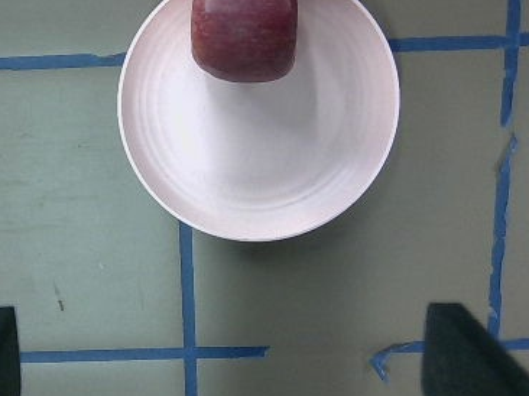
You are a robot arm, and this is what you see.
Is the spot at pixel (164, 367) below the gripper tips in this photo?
Yes.
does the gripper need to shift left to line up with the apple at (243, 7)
No
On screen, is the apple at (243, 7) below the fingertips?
No.
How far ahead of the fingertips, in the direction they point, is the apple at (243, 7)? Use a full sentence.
The apple at (243, 7) lies ahead of the gripper tips, along the gripper axis, by 270 mm.
